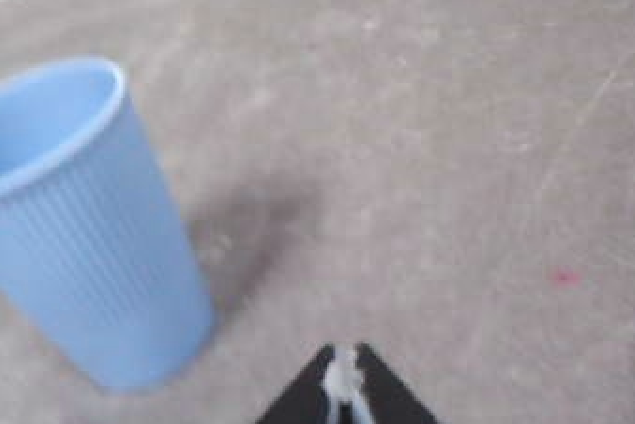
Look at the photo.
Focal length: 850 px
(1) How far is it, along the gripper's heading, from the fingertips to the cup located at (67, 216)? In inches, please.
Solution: about 5.4 inches
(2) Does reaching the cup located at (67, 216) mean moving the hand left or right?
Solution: left
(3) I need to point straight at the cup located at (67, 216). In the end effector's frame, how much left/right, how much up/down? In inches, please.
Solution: 3.5 inches left, 1.2 inches down
